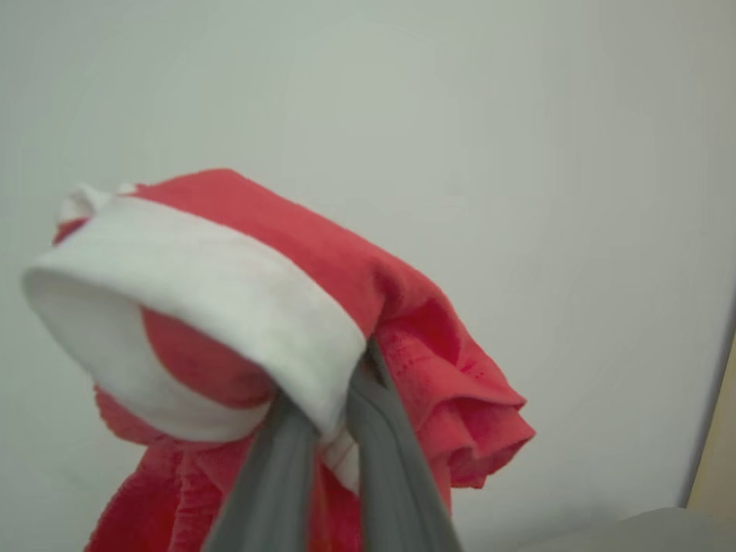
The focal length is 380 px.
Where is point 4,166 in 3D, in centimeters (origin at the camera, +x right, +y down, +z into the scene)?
(-33.2, -10.2, 31.6)

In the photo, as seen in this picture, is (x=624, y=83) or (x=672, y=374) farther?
(x=672, y=374)

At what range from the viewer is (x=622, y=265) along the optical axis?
1.982 ft

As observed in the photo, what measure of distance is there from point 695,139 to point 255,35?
0.688 metres

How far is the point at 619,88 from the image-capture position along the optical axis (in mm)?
555

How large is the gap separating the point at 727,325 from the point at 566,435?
423 millimetres

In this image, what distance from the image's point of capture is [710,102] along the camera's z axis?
0.624m

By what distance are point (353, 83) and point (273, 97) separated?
92mm

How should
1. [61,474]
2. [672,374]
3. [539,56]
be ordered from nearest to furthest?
[61,474] → [539,56] → [672,374]

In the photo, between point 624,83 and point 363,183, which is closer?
point 363,183

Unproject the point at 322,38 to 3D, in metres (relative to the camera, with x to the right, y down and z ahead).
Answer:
(-0.050, -0.255, 0.413)

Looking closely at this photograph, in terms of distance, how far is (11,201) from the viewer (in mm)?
319

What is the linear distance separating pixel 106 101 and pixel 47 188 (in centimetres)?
10.0

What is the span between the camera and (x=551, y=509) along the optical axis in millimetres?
641

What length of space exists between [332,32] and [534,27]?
0.271 m

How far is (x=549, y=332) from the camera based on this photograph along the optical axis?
22.27 inches

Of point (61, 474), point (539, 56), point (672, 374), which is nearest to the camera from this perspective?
point (61, 474)

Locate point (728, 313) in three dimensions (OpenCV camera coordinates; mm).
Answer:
(700, 73, 727)

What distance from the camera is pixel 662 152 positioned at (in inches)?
23.61

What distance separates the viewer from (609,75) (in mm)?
545

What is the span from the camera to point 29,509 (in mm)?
333

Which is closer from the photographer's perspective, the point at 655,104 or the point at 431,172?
the point at 431,172

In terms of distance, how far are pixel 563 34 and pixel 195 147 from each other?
1.607 feet
